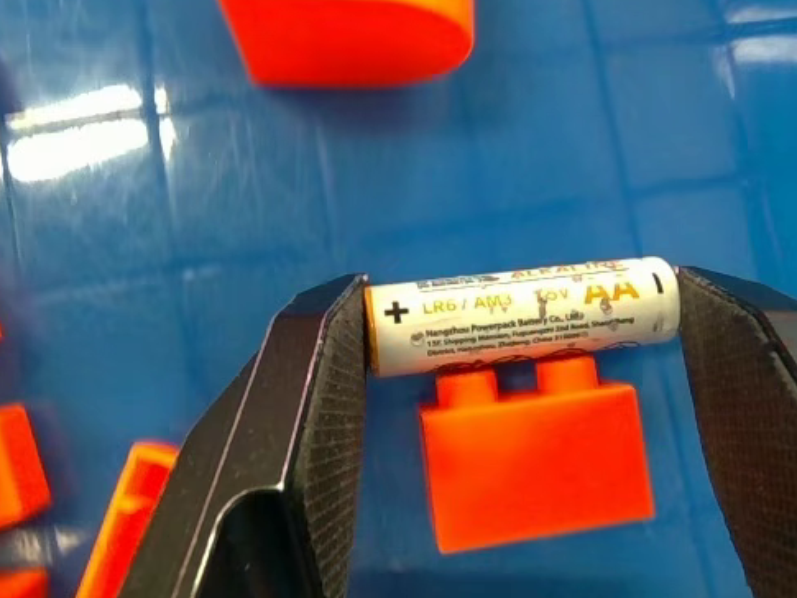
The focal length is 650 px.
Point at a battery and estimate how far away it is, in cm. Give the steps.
Pixel: (523, 312)
Endpoints: (518, 271), (528, 357)
Apparent span = √((528 - 518)² + (357 - 271)²) = 87 px
True span ≈ 1.4 cm
Depth = focal length · true span / apparent span = 650 · 1.4 / 87 = 10.5 cm
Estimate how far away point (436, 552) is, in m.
0.110
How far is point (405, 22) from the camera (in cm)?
9.4
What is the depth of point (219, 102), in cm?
11.7
